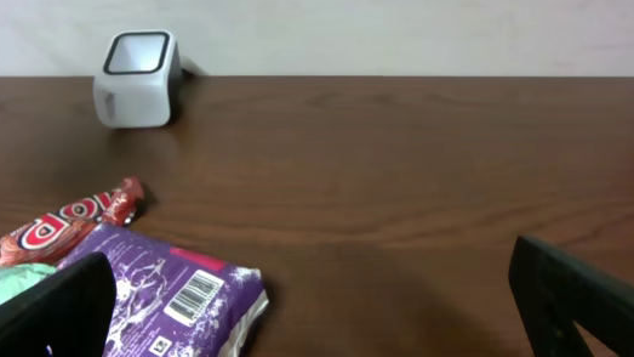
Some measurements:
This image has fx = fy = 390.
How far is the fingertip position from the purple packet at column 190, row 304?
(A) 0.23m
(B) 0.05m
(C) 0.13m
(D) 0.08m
C
